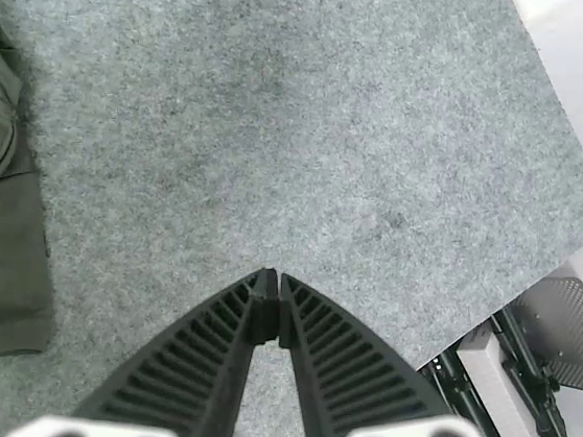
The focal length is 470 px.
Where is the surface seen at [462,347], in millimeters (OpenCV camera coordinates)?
(424, 322, 1166)

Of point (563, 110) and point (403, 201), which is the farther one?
point (563, 110)

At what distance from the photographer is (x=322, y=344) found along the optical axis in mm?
106

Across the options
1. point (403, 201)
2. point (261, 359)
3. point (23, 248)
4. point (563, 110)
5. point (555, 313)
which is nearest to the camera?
point (23, 248)

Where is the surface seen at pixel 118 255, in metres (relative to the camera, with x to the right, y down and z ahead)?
(-0.103, 0.022, 0.286)

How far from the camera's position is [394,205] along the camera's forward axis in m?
0.348

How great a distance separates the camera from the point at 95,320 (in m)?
0.281

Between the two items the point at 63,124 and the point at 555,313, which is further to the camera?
the point at 555,313

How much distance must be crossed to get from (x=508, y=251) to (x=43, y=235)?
334mm

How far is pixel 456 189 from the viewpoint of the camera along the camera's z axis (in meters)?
0.367

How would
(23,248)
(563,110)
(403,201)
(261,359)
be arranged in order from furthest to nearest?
(563,110) → (403,201) → (261,359) → (23,248)

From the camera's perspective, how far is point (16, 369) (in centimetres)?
26.5

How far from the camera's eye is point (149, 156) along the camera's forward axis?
0.297m

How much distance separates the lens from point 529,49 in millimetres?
399

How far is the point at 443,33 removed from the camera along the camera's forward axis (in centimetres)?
37.2

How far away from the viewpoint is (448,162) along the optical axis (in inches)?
14.41

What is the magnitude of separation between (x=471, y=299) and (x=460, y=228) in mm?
56

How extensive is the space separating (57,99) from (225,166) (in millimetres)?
105

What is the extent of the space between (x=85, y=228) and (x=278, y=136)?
13.5cm

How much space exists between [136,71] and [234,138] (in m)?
0.073

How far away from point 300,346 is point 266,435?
226 millimetres

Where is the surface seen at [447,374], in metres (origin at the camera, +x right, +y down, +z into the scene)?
(0.396, 0.397, 1.194)

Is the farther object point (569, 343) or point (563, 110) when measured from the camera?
point (569, 343)
